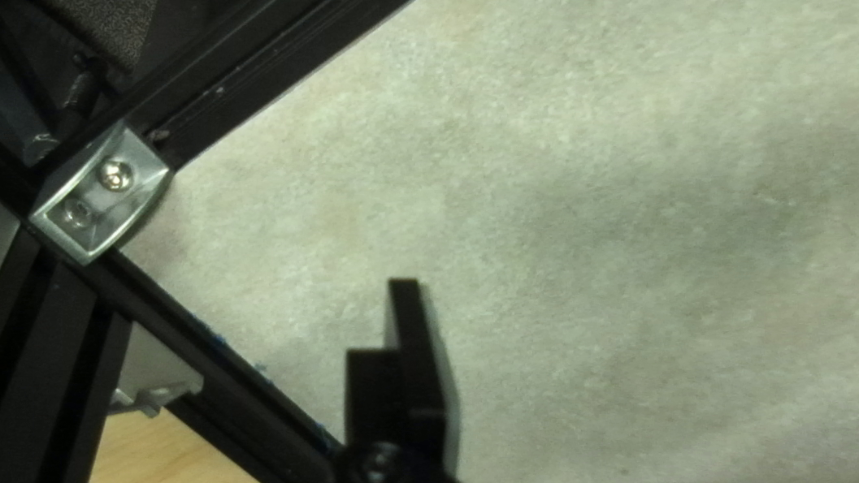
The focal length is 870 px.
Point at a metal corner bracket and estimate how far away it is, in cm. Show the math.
Pixel: (104, 191)
Endpoints: (53, 240), (148, 146)
Apparent size = sqrt((148 - 53)**2 + (240 - 146)**2) = 134 px
Real size ~ 3.5 cm
Depth = focal length * real size / apparent size = 870 * 3.5 / 134 = 22.7 cm
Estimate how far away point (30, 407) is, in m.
0.189
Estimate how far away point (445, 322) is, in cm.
26.4
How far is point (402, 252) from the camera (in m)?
0.248
